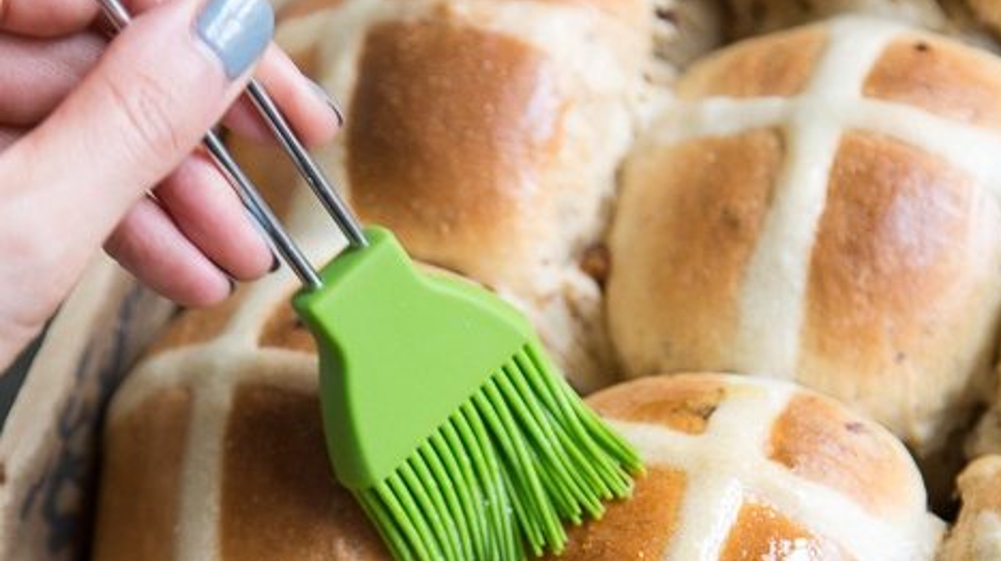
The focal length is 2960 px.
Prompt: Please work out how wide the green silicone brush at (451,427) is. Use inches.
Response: 1.5in

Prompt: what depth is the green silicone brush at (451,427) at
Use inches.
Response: 18.6in

